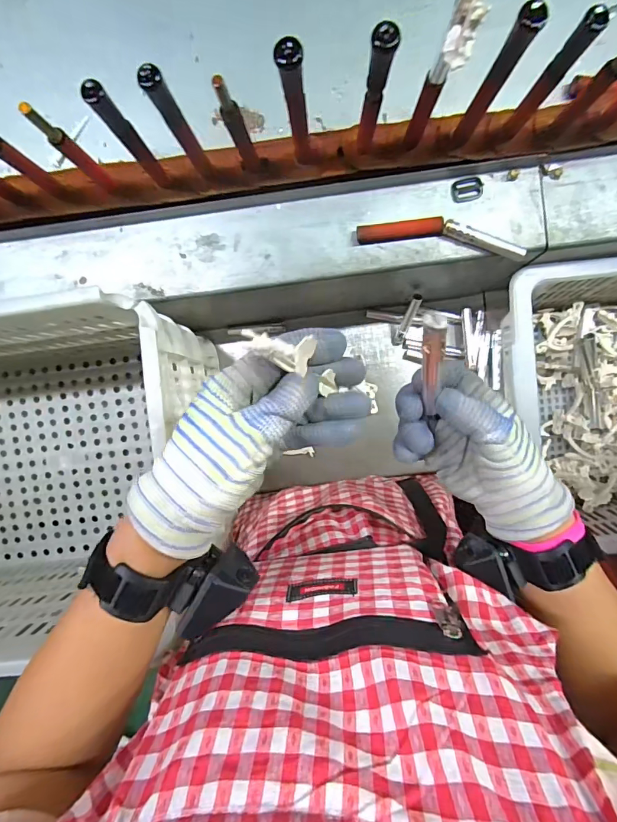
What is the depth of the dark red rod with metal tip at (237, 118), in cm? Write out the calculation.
Endpoints: (215, 75), (254, 172)
Real size ≈ 9.4 cm
Apparent size = √((254 - 215)² + (172 - 75)²) = 105 px
Focal length ≈ 420 px
Distance from the camera = focal length · real size / apparent size = 420 · 9.4 / 105 = 37.6 cm
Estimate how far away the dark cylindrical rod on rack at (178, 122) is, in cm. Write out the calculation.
Endpoints: (142, 65), (206, 179)
Real size ≈ 11.7 cm
Apparent size = √((206 - 142)² + (179 - 65)²) = 131 px
Distance from the camera = focal length · real size / apparent size = 420 · 11.7 / 131 = 37.5 cm
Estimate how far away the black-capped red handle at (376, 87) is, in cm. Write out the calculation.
Endpoints: (390, 20), (357, 150)
Real size ≈ 11.7 cm
Apparent size = √((390 - 357)² + (150 - 20)²) = 134 px
Distance from the camera = focal length · real size / apparent size = 420 · 11.7 / 134 = 36.7 cm
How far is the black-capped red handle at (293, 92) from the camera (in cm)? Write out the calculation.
Endpoints: (290, 36), (299, 162)
Real size ≈ 11.4 cm
Apparent size = √((299 - 290)² + (162 - 36)²) = 126 px
Distance from the camera = focal length · real size / apparent size = 420 · 11.4 / 126 = 38.0 cm
